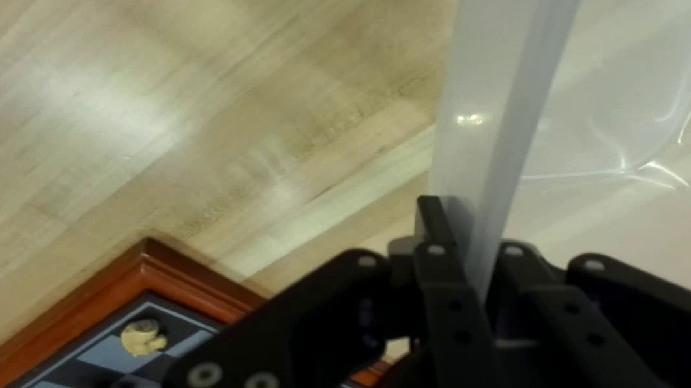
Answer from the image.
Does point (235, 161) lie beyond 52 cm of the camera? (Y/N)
N

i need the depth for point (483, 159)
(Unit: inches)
about 4.7 in

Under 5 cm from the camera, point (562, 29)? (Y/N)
N

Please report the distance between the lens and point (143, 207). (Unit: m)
about 0.270 m

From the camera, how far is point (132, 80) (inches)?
about 8.5 in

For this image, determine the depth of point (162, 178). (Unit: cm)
about 25.6 cm

